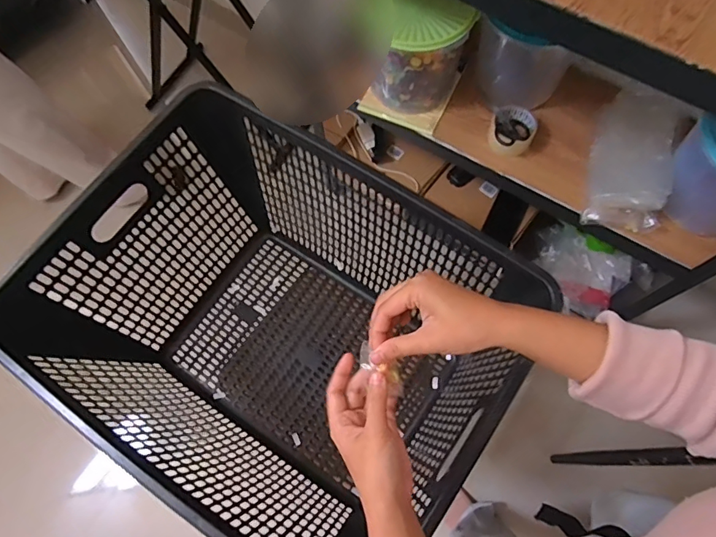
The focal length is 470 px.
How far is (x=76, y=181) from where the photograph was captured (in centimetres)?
139.9

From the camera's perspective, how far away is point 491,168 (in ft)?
3.150

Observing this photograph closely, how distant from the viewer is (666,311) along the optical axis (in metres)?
1.422

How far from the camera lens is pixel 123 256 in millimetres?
703

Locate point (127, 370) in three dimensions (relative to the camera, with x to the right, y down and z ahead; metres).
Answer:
(-0.347, 0.157, 0.719)

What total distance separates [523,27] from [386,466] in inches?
25.45

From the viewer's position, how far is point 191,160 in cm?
71.4

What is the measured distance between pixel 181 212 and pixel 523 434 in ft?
3.283

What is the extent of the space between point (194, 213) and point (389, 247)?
0.318 meters

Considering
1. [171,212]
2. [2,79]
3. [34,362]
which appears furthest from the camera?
[2,79]

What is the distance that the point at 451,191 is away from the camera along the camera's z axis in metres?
1.254

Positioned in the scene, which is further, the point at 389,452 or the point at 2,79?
the point at 2,79

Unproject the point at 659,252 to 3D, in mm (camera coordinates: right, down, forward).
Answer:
(570, -29, 864)

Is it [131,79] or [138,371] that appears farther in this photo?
[131,79]

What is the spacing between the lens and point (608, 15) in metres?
0.588

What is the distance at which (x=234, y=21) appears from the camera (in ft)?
5.706

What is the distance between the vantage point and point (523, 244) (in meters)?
1.239

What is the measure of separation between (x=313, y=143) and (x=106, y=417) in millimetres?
409

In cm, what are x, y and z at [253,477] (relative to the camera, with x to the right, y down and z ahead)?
(-14.3, 29.1, 63.9)

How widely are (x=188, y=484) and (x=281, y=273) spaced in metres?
0.448

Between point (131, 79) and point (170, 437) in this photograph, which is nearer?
point (170, 437)

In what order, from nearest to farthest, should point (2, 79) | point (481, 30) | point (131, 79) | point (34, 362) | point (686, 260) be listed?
point (34, 362), point (686, 260), point (481, 30), point (2, 79), point (131, 79)

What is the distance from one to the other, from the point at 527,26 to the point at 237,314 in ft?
2.166
